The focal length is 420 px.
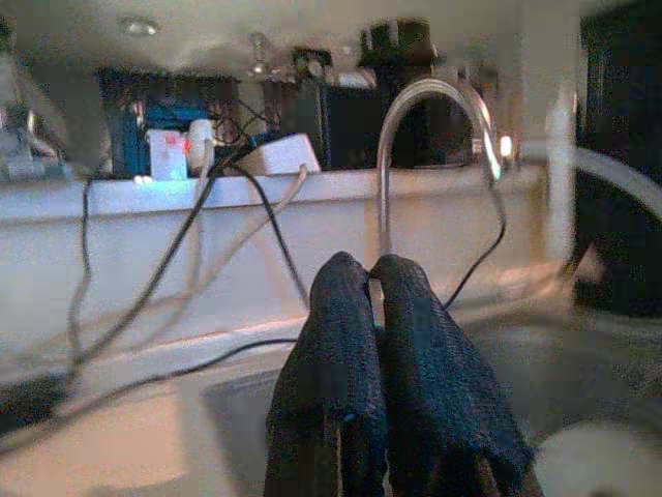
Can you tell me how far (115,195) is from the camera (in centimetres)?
44.6

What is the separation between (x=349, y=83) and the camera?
26.86 inches

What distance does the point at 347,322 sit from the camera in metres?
0.071

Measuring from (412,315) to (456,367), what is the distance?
0.012 metres

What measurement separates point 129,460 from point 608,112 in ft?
2.374

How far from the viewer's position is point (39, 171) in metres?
0.386

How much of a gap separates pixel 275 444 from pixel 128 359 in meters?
0.496

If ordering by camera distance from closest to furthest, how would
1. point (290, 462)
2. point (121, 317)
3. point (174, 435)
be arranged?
point (290, 462) → point (174, 435) → point (121, 317)

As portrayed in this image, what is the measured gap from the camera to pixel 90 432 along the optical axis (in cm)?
40.2

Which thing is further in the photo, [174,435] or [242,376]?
[242,376]

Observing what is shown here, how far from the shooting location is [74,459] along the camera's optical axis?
36.5cm

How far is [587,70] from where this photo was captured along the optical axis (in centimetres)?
61.0

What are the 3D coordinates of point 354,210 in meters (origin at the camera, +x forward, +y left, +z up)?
(0.610, -0.030, 0.057)

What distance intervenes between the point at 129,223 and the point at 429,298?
46.7 centimetres

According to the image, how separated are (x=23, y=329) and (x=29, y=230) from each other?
106 mm

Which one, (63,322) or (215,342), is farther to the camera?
(215,342)

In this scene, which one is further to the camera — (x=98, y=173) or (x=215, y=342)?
(x=215, y=342)

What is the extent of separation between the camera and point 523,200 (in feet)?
2.516

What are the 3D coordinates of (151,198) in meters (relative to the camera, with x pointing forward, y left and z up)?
(0.461, 0.203, 0.058)

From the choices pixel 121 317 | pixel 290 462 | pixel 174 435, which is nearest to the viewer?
pixel 290 462

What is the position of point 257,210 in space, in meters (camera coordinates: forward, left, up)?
(0.539, 0.099, 0.051)

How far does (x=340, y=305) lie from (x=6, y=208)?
466 millimetres

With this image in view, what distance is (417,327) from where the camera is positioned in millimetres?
70
